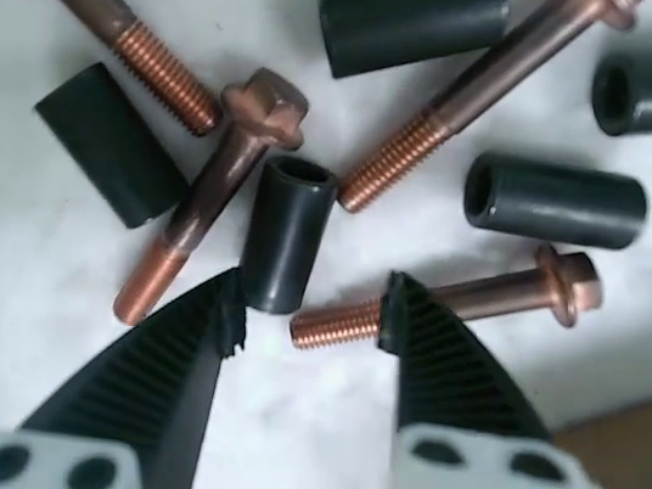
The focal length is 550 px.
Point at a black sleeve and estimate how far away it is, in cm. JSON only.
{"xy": [286, 234], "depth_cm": 12.7}
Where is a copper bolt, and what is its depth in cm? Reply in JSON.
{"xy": [457, 299], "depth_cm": 13.6}
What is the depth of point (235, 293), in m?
0.128
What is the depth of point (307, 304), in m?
0.150
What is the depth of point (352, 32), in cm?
10.7
